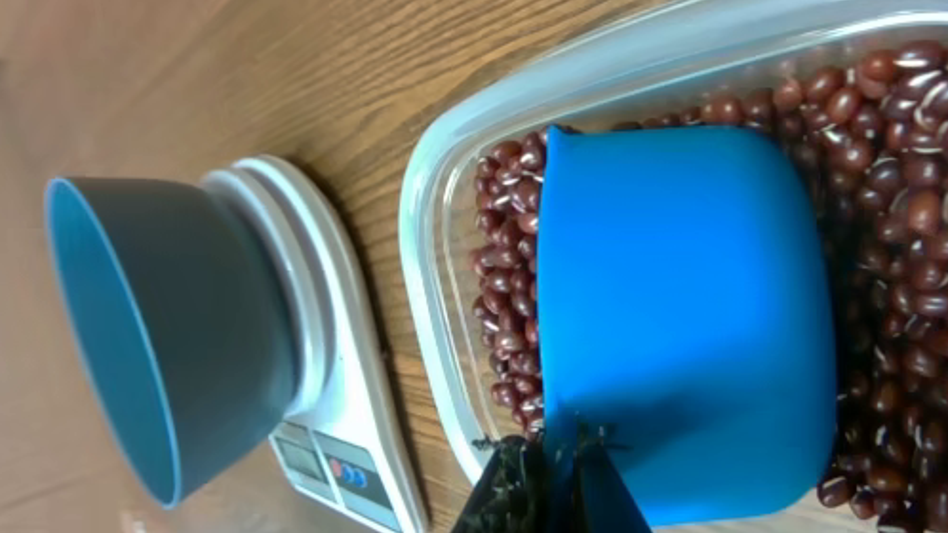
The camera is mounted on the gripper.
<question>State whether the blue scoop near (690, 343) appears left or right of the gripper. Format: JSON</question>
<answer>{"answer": "right"}</answer>
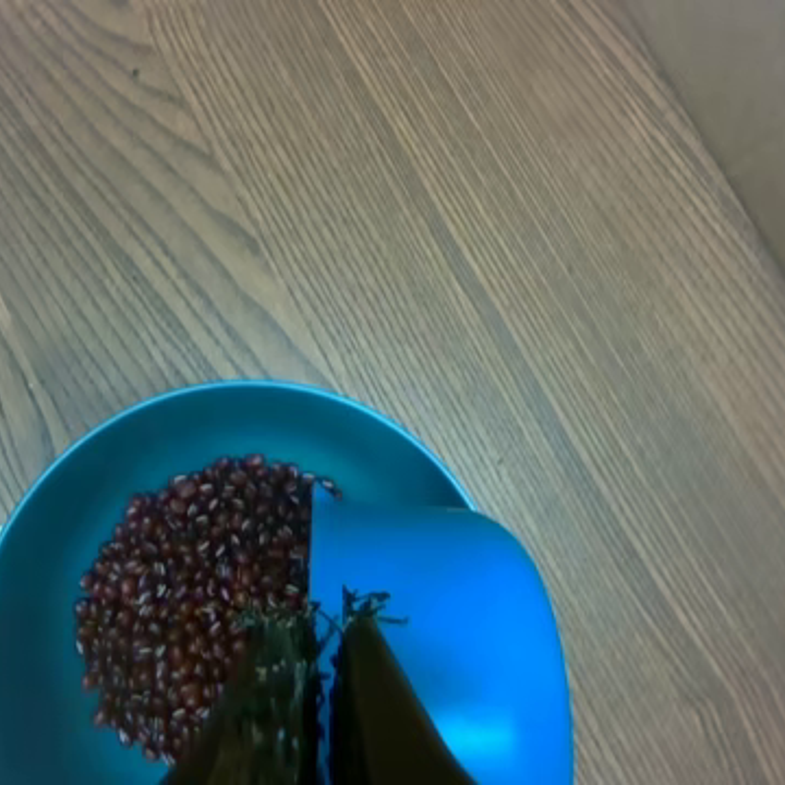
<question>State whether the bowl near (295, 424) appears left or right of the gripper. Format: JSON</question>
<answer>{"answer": "left"}</answer>
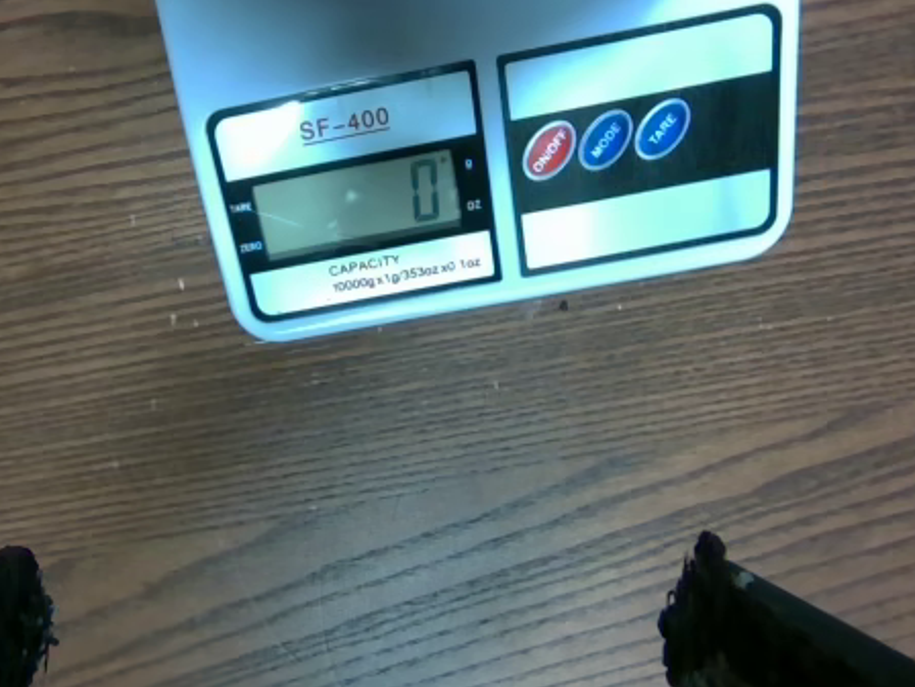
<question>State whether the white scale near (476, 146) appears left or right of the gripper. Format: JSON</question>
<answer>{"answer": "right"}</answer>
